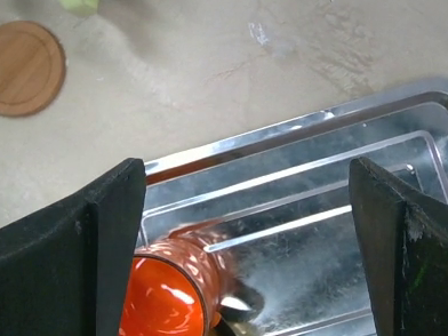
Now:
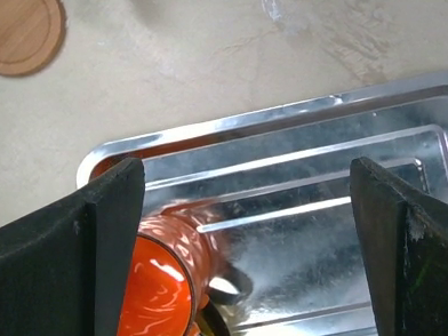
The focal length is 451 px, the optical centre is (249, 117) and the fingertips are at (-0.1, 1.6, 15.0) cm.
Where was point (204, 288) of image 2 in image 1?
[215, 306]
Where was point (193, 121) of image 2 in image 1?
[193, 146]
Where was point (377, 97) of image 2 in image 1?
[366, 109]
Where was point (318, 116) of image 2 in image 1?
[311, 130]
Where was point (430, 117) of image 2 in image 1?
[417, 123]
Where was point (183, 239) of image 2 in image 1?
[191, 258]
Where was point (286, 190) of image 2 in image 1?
[286, 204]
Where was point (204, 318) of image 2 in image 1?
[217, 335]
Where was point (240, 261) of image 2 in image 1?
[248, 277]
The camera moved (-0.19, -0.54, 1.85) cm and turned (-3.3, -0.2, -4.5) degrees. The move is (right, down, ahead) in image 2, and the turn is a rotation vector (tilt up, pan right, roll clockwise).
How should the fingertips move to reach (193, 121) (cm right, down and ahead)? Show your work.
In image 1: (193, 146)
Lens distortion: small
With the camera's turn undone = (193, 146) rotated by (3.3, 0.2, 4.5) degrees = (194, 116)
Disparity in y = 116 - 121 = -5 px, too small to triangulate
Depth ≈ 38.3 cm
Right of the camera = (x - centre x) * depth / focal length = (193 - 249) * 38.3 / 451 = -4.8 cm
Down from the camera = (y - centre y) * depth / focal length = (121 - 117) * 38.3 / 451 = 0.3 cm
Offset = (right, down, depth) - fingertips = (-4.8, 0.3, 38.3) - (-0.1, 1.6, 15.0) = (-4.7, -1.3, 23.3) cm
If I closed now, would that point be between the fingertips? no
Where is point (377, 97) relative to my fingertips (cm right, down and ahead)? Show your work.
In image 1: (366, 109)
Lens distortion: small
With the camera's turn undone = (366, 109) rotated by (3.3, 0.2, 4.5) degrees = (369, 92)
Disparity in x = 369 - 377 = -8 px, too small to triangulate
Depth ≈ 36.7 cm
Right of the camera = (x - centre x) * depth / focal length = (377 - 249) * 36.7 / 451 = 10.4 cm
Down from the camera = (y - centre y) * depth / focal length = (97 - 117) * 36.7 / 451 = -1.6 cm
Offset = (right, down, depth) - fingertips = (10.4, -1.6, 36.7) - (-0.1, 1.6, 15.0) = (10.5, -3.2, 21.7) cm
If I closed now, would that point be between the fingertips? no
